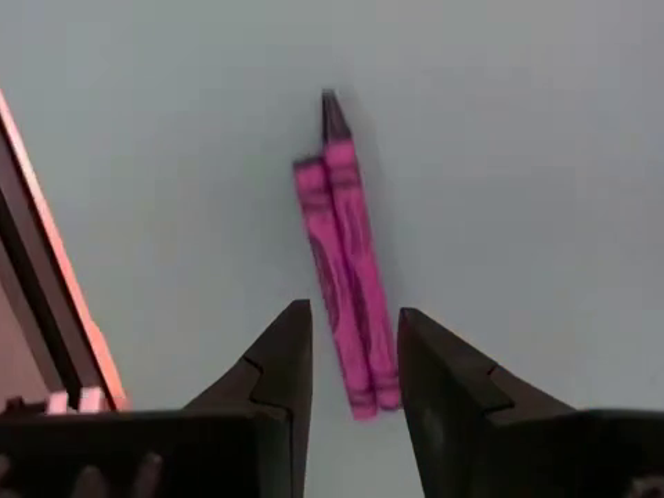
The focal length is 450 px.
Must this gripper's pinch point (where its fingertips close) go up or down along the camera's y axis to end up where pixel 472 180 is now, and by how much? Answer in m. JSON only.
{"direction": "up", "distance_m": 0.037}

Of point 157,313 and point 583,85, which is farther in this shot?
point 157,313

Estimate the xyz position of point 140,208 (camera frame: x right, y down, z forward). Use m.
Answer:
(-0.056, -0.012, 0.128)

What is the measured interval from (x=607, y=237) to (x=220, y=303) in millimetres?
112

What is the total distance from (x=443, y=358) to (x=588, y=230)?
73mm

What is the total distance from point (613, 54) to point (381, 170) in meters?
0.063

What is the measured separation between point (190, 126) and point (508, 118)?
0.278 ft

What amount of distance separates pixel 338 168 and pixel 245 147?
26 mm

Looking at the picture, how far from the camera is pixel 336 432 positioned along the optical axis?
0.476 ft

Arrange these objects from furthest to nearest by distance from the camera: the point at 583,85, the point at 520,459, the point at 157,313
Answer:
the point at 157,313 > the point at 583,85 > the point at 520,459

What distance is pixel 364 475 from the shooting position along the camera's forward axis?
0.149 meters

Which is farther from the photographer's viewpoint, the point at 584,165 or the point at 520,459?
the point at 584,165

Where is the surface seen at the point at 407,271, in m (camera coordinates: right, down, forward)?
(0.022, 0.007, 0.130)

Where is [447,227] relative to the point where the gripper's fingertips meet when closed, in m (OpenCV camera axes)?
(0.025, -0.025, 0.017)

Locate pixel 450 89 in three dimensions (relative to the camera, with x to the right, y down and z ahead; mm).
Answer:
(30, -41, 116)

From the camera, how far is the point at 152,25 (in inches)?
4.54

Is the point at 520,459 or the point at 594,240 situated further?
the point at 594,240

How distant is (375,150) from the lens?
121mm

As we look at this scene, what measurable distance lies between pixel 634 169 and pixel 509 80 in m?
0.041

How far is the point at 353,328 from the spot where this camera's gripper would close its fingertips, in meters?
0.021

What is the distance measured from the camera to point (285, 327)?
87 millimetres

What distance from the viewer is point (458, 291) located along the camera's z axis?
0.430 ft

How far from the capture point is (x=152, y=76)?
119mm

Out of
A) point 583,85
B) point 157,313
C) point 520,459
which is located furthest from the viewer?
point 157,313

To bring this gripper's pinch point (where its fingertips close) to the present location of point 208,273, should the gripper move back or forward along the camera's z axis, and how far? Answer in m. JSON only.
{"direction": "forward", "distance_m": 0.023}

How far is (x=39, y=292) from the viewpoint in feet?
0.442

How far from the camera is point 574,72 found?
114mm
